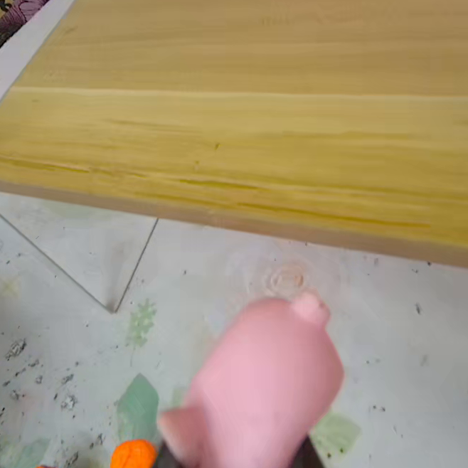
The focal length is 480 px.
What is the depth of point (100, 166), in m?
0.216
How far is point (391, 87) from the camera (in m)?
0.190
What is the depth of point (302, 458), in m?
0.082
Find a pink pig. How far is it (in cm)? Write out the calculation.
Location: (269, 379)
Endpoints: (168, 410), (301, 443)
Size in pixels = √((301 − 168)² + (443 − 410)²) = 137 px
Real size ≈ 2.4 cm
Distance from the camera = focal length × real size ÷ size in pixels = 480 × 2.4 ÷ 137 = 8.4 cm
